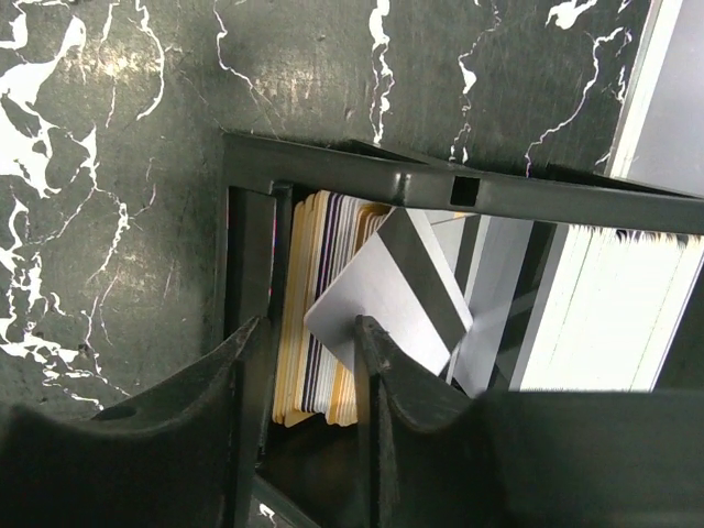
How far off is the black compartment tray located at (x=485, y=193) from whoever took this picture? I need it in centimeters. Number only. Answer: 12
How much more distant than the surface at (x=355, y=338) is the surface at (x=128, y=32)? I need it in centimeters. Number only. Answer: 2
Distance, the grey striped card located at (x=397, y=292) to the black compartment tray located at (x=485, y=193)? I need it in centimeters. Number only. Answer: 6
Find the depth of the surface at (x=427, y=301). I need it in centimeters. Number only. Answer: 18
